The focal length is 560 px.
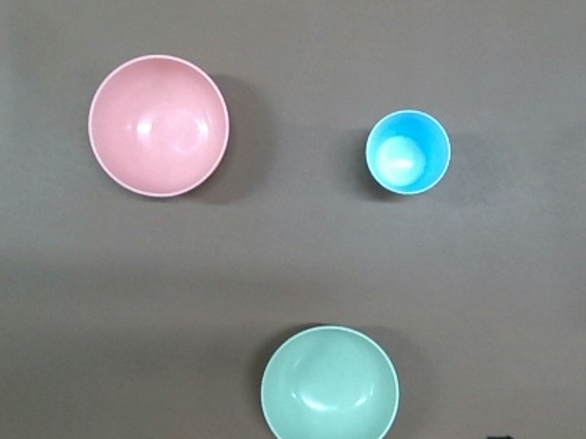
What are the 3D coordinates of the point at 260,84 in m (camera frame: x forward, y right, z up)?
(0.596, -0.032, 0.140)

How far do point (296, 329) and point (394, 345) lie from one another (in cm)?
10.5

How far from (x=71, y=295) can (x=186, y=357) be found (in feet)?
0.454

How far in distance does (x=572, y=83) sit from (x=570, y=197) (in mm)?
120

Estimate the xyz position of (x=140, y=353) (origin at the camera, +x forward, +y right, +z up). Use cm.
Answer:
(60.9, -16.0, -14.2)

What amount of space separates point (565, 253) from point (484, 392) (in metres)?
0.171

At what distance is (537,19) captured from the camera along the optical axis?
0.563 metres

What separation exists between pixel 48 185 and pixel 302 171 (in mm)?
268

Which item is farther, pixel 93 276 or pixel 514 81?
pixel 93 276

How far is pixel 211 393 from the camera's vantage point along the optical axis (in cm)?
60.1

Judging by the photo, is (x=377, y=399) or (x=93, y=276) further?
(x=93, y=276)

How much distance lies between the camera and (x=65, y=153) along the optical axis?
618mm

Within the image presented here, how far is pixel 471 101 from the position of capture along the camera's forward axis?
0.571 m

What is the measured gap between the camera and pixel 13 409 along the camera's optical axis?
2.043ft

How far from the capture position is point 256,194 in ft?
1.955

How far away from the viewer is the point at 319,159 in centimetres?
58.8

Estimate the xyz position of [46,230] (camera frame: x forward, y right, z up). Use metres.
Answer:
(0.620, -0.257, -0.012)

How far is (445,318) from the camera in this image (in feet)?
1.882

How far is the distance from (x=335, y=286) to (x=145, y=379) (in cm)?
22.5

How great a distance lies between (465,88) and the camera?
1.875 ft

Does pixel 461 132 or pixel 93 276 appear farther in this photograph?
pixel 93 276
